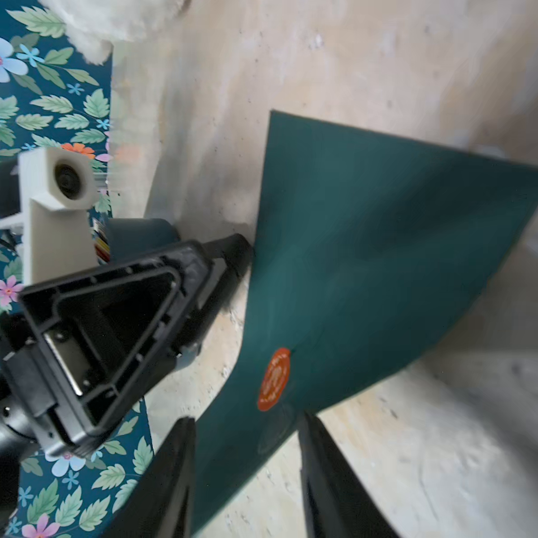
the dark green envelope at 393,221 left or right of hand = Right
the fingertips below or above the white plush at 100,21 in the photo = Below
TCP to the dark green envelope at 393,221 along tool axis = 3 cm
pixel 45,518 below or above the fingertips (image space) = Below
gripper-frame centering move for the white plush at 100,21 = Left: 9 cm, up: 13 cm
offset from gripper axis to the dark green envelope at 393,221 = Right: 5 cm, up: 6 cm
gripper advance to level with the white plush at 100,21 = 17 cm
